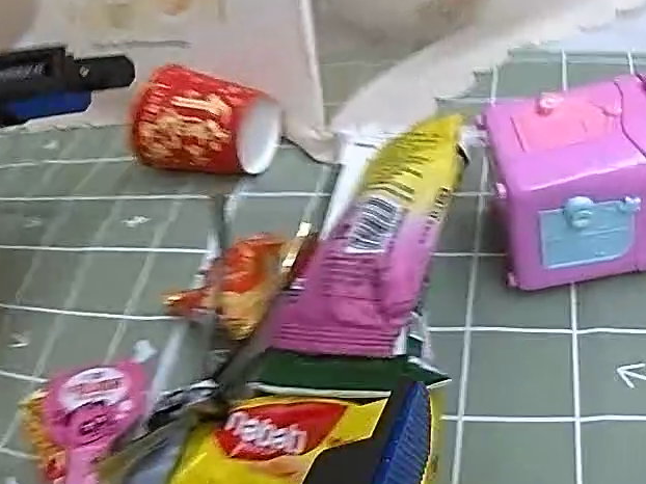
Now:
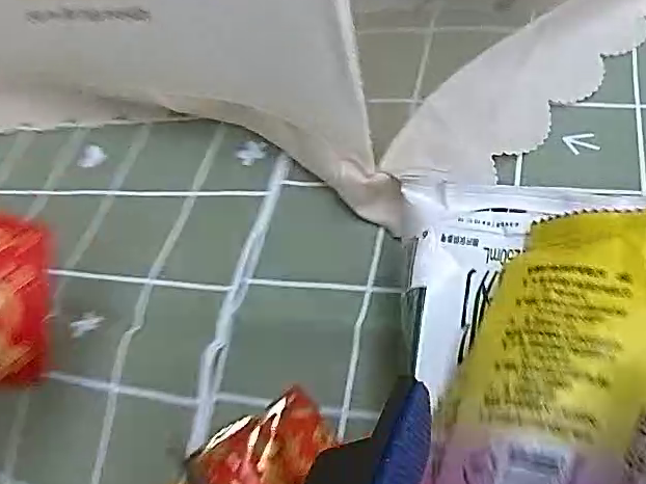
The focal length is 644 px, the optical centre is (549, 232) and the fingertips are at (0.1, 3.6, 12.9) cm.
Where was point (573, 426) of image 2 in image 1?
[401, 192]
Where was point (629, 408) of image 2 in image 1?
[431, 188]
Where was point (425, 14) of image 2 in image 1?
[367, 54]
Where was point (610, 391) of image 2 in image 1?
[421, 178]
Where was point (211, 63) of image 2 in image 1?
[228, 74]
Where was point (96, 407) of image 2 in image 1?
[138, 263]
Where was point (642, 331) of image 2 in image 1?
[442, 156]
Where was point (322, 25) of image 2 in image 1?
[297, 49]
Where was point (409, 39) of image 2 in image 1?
[354, 68]
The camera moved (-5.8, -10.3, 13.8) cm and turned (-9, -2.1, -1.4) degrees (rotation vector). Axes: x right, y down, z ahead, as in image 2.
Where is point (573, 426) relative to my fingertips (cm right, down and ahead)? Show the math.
Match in image 1: (401, 192)
Lens distortion: small
With the camera's turn undone = (401, 192) rotated by (9, 2.1, 1.4) degrees = (425, 86)
Disparity in y = 86 - 426 = -340 px
Pixels from centre = 86 - 232 = -146 px
Depth = (focal length * move down - pixels from centre * move ahead) / disparity = (644 * (-10.3) - (-146) * 13.8) / (-340) = (-6633.2 - (-2014.8)) / (-340) = -4618.4 / (-340) = 13.6 cm
Right of the camera = (x - centre x) * depth / focal length = (573 - 549) * 13.6 / 644 = 0.5 cm
Down from the camera = (y - centre y) * depth / focal length = (426 - 232) * 13.6 / 644 = 4.1 cm
From the fingertips = (right, down, depth) - fingertips = (0.5, 4.1, 13.6) - (0.1, 3.6, 12.9) = (0.4, 0.5, 0.7) cm
Would closing now pinch that exact spot? maybe
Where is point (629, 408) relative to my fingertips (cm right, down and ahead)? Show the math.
Match in image 1: (431, 188)
Lens distortion: small
With the camera's turn undone = (431, 188) rotated by (9, 2.1, 1.4) degrees = (455, 82)
Disparity in y = 82 - 408 = -326 px
Pixels from centre = 82 - 232 = -150 px
Depth = (focal length * move down - pixels from centre * move ahead) / disparity = (644 * (-10.3) - (-150) * 13.8) / (-326) = (-6633.2 - (-2070)) / (-326) = -4563.2 / (-326) = 14.0 cm
Right of the camera ~ 1.8 cm
Down from the camera ~ 4.0 cm
From the fingertips = (right, down, depth) - fingertips = (1.8, 4.0, 14.0) - (0.1, 3.6, 12.9) = (1.7, 0.4, 1.1) cm
Would closing now pinch that exact spot? maybe
